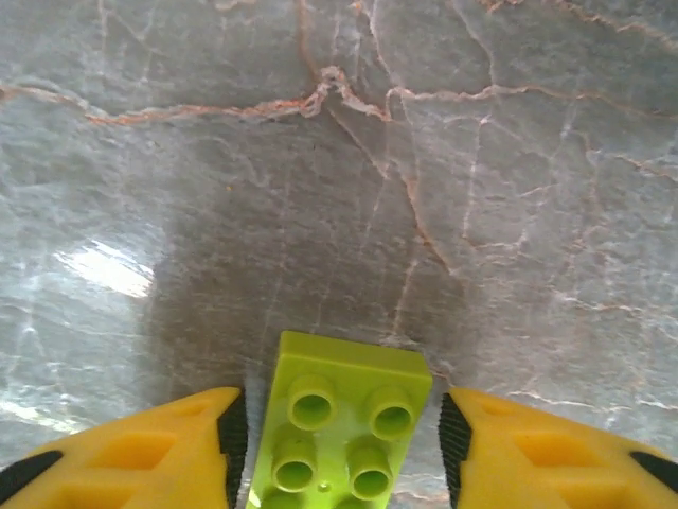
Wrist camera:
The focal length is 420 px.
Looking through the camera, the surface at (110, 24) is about 6.6 cm away.
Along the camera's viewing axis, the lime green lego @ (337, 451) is 9.0 cm out.
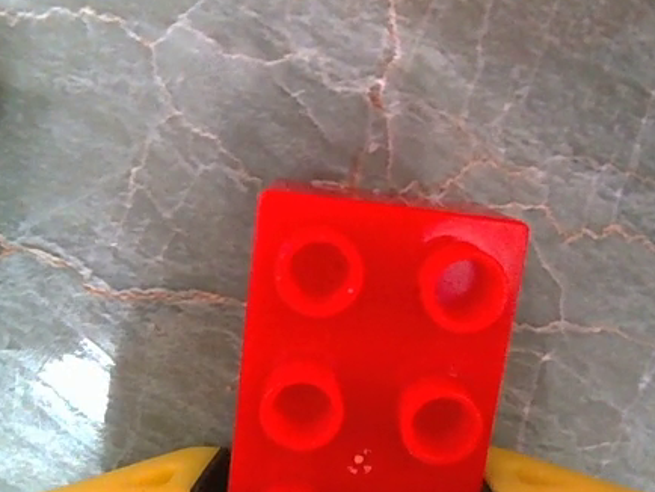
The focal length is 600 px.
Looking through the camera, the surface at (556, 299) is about 8.9 cm away.
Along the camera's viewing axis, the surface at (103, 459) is 9.2 cm out.
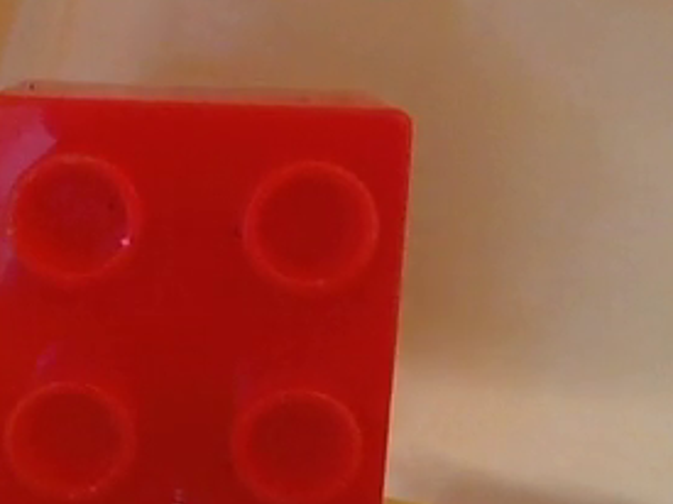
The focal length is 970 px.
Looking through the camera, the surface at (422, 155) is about 10.7 cm away.
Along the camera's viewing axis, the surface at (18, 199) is 6.5 cm out.
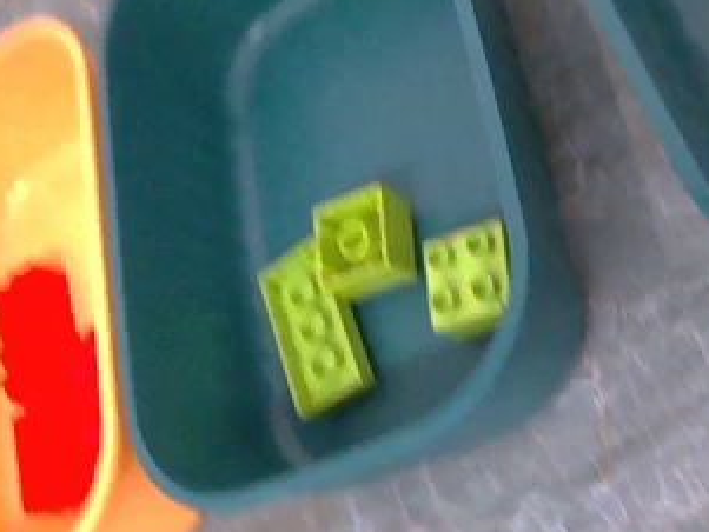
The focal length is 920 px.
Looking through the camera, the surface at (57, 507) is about 42.1 cm away.
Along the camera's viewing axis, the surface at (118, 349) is 34.2 cm out.
